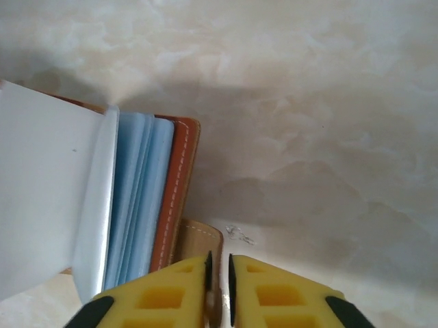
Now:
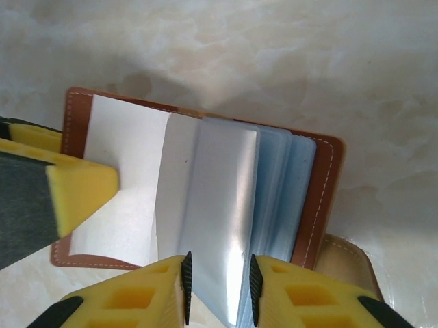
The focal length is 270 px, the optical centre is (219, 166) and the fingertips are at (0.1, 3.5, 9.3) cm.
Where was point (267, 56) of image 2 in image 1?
[167, 58]
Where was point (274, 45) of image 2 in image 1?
[173, 49]
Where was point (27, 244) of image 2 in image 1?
out of view
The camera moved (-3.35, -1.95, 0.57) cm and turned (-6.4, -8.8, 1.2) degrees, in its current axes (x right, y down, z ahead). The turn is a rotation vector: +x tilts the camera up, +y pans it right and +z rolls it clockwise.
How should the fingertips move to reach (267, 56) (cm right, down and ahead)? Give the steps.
Match in image 1: (167, 58)
Lens distortion: small
Corrected for the turn = (167, 58) rotated by (6.4, 8.8, -1.2) degrees = (205, 24)
Shift in x = 205 - 267 = -62 px
Pixels from centre = 205 - 219 = -14 px
Depth = (focal length * move right - pixels from centre * move ahead) / shift = (270 * (-3.35) - (-14) * 0.57) / (-62) = (-904.5 - (-7.98)) / (-62) = -896.52 / (-62) = 14.5 cm
Right of the camera = (x - centre x) * depth / focal length = (267 - 219) * 14.5 / 270 = 2.6 cm
Down from the camera = (y - centre y) * depth / focal length = (56 - 166) * 14.5 / 270 = -5.9 cm
From the fingertips = (right, down, depth) - fingertips = (2.6, -5.9, 14.5) - (0.1, 3.5, 9.3) = (2.5, -9.4, 5.2) cm
Would the fingertips close on that exact spot? no
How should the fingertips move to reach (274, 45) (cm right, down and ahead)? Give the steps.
Match in image 1: (173, 49)
Lens distortion: small
Corrected for the turn = (173, 49) rotated by (6.4, 8.8, -1.2) degrees = (211, 14)
Shift in x = 211 - 274 = -63 px
Pixels from centre = 211 - 219 = -8 px
Depth = (focal length * move right - pixels from centre * move ahead) / shift = (270 * (-3.35) - (-8) * 0.57) / (-63) = (-904.5 - (-4.56)) / (-63) = -899.94 / (-63) = 14.3 cm
Right of the camera = (x - centre x) * depth / focal length = (274 - 219) * 14.3 / 270 = 2.9 cm
Down from the camera = (y - centre y) * depth / focal length = (45 - 166) * 14.3 / 270 = -6.4 cm
From the fingertips = (right, down, depth) - fingertips = (2.9, -6.4, 14.3) - (0.1, 3.5, 9.3) = (2.8, -9.9, 5.0) cm
Would the fingertips close on that exact spot? no
